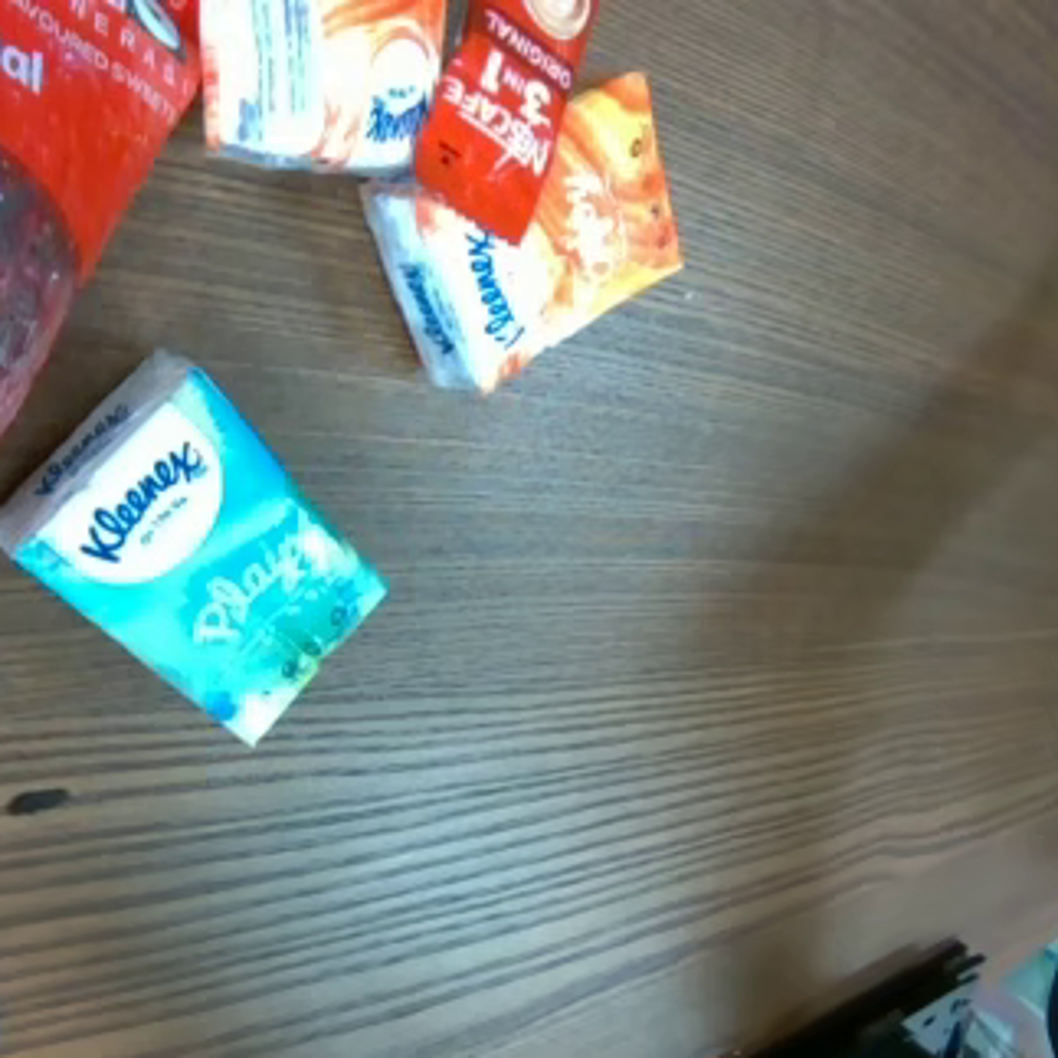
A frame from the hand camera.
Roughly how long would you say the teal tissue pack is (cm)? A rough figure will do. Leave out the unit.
7
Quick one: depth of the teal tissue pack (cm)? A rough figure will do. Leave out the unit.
21
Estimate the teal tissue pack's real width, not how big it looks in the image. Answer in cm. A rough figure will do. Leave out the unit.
5
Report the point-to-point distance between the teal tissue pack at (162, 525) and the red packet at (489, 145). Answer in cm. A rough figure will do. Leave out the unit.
11
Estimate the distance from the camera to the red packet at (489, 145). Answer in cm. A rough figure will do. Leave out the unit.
23
